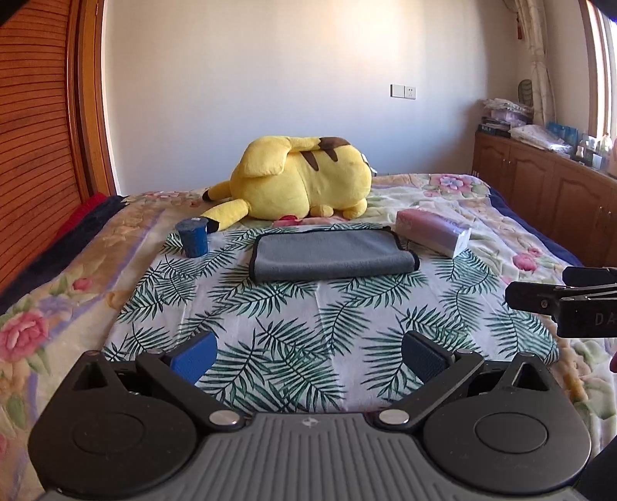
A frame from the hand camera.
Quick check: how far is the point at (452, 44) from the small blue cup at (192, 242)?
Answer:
Looks like 75.3 inches.
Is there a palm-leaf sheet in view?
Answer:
yes
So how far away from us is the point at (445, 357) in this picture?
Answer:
About 3.7 inches from the camera.
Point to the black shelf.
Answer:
No black shelf in view, so I can't say.
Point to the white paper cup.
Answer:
I can't see the white paper cup here.
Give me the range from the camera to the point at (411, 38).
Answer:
Its depth is about 48.6 inches.
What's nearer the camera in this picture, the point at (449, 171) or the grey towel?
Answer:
Looks like the grey towel.
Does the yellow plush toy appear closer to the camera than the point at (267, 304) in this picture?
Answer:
no
